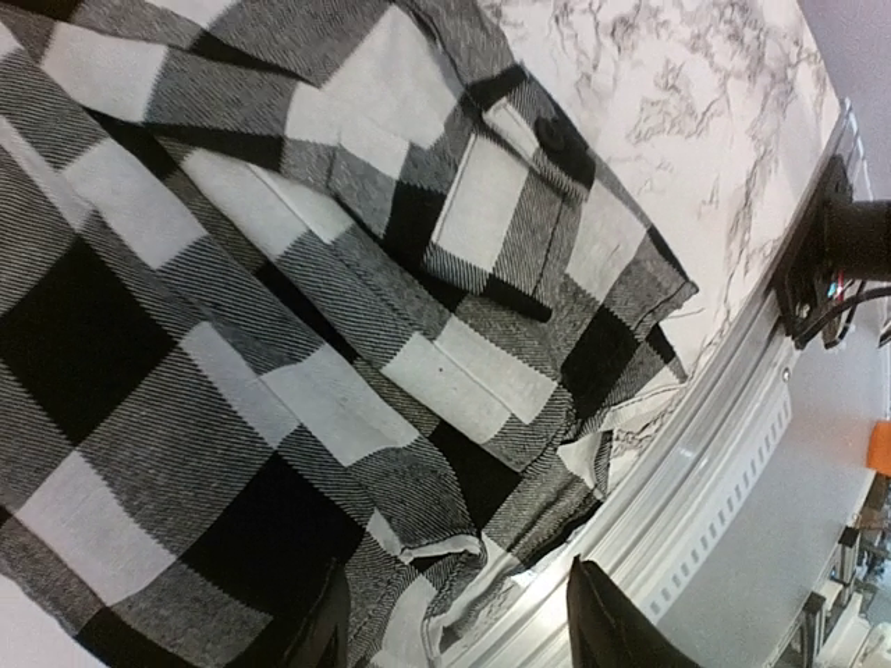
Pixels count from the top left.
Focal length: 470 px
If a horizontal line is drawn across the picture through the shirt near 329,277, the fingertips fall below it.
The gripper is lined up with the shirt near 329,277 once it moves 3.3 cm to the left and 5.4 cm up.
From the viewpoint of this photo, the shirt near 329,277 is 11.7 cm away.
